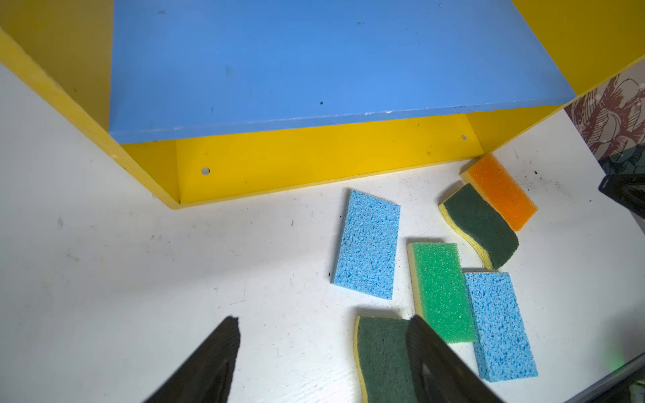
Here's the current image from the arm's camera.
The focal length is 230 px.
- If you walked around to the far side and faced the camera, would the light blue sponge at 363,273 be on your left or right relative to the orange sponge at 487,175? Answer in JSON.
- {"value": "right"}
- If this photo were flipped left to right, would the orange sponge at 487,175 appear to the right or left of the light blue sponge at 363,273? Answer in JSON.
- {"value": "left"}
